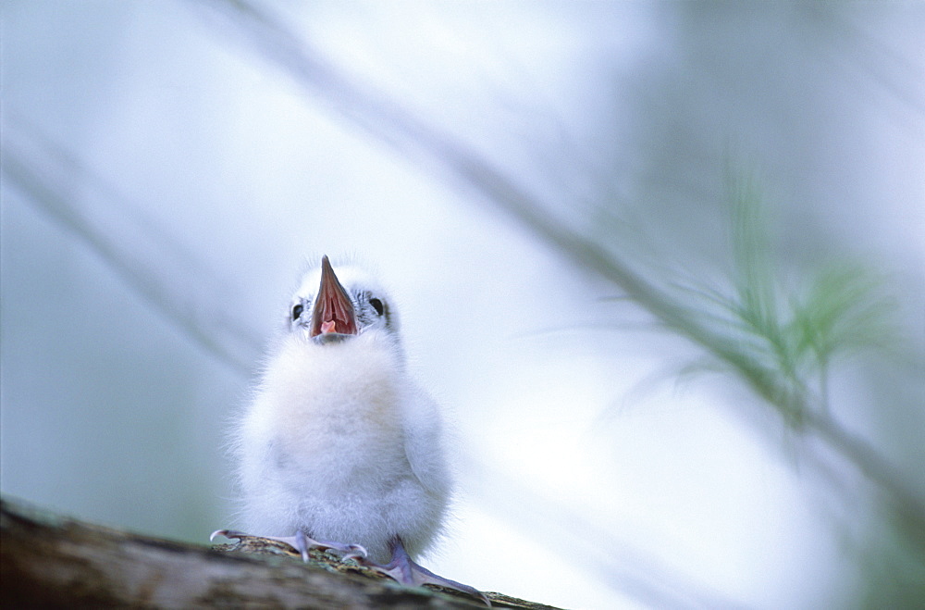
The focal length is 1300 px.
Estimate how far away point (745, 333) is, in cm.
39.1
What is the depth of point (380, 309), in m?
0.468
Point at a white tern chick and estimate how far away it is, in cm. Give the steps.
Position in the image: (343, 434)
Edges: (321, 262), (368, 565)
Size in pixels = √((368 - 321)² + (565 - 262)²) = 307 px
True size ≈ 9.5 cm
Distance from the camera = focal length · true size / size in pixels = 1300 · 9.5 / 307 = 40.2 cm
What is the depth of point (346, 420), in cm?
40.0
